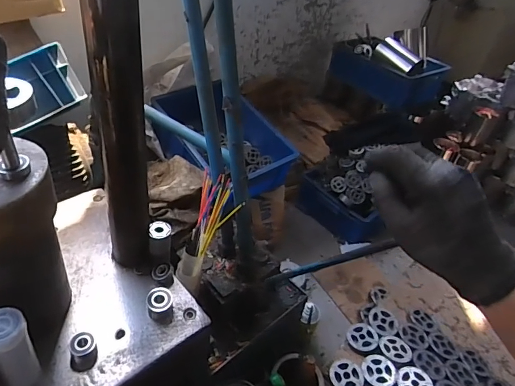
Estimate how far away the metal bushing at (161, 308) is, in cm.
58.9
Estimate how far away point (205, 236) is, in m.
0.687
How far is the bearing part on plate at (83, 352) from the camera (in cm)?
52.8
